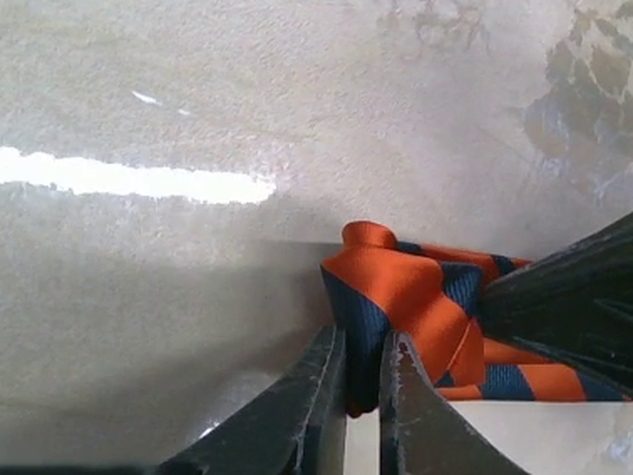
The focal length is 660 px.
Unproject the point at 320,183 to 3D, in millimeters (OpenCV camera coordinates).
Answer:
(2, -15, 176)

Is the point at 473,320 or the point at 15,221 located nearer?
the point at 15,221

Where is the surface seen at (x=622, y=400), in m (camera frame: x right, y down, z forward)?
(0.121, 0.065, 0.245)

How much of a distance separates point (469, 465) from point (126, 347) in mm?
93

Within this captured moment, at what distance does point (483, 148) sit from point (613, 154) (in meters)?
0.081

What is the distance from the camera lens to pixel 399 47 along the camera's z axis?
0.634 feet

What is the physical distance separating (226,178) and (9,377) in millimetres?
62

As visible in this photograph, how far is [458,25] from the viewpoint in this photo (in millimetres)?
207

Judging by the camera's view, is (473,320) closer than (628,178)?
Yes

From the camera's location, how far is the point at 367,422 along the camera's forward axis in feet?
0.598

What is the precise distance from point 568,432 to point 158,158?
0.179m

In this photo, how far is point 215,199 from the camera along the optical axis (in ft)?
0.522

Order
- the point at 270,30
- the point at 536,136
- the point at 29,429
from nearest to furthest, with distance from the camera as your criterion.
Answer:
the point at 29,429
the point at 270,30
the point at 536,136

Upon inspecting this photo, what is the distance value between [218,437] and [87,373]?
64mm

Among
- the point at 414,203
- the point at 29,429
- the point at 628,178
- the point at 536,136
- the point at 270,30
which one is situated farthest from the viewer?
the point at 628,178

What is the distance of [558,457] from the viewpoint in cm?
23.1

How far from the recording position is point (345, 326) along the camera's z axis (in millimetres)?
141

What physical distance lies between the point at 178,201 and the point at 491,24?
12.7 centimetres

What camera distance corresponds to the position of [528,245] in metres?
0.224

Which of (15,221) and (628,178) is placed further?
(628,178)

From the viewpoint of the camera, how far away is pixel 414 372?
4.45 inches

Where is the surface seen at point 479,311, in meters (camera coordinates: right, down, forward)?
(0.048, 0.022, 0.187)

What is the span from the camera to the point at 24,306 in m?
0.136
